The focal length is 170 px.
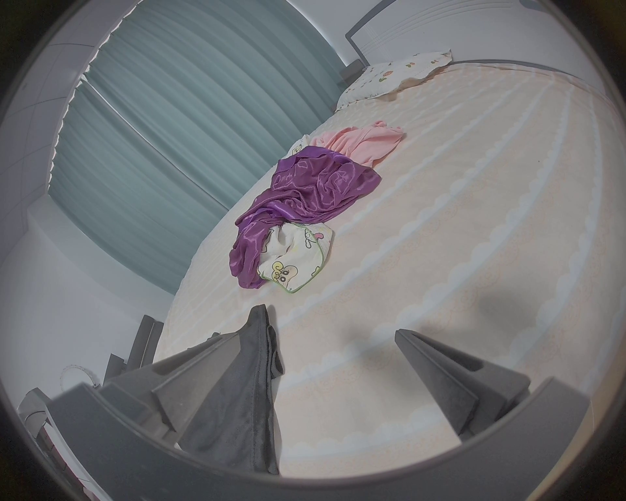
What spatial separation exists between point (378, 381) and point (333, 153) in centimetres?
31.4

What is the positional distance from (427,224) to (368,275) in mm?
87

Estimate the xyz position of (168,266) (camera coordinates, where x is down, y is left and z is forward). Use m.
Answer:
(0.200, 1.825, 1.739)

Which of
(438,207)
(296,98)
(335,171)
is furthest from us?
(296,98)

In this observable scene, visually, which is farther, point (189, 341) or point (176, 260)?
point (176, 260)

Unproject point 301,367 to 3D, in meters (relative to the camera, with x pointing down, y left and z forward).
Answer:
(0.127, 0.012, 0.162)

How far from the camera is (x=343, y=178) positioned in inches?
9.83

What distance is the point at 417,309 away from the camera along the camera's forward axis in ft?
0.414

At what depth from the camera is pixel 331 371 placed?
14.0cm

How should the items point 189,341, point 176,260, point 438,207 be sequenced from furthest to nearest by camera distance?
1. point 176,260
2. point 189,341
3. point 438,207

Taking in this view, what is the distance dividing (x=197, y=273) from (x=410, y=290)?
0.936 meters

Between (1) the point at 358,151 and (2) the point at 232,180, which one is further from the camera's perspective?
(2) the point at 232,180

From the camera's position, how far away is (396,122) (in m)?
0.339

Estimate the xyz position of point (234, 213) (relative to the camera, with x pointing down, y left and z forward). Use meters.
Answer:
(-0.232, 0.474, 0.968)

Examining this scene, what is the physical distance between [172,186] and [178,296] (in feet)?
3.674

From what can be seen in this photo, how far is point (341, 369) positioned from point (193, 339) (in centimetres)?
44.8

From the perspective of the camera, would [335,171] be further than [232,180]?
No

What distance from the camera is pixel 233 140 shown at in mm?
1204

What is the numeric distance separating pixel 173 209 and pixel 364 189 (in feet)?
6.257

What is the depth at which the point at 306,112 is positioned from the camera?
3.943ft

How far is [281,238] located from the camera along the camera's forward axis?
10.52 inches

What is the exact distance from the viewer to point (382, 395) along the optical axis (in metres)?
0.102

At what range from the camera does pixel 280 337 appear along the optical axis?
0.672ft
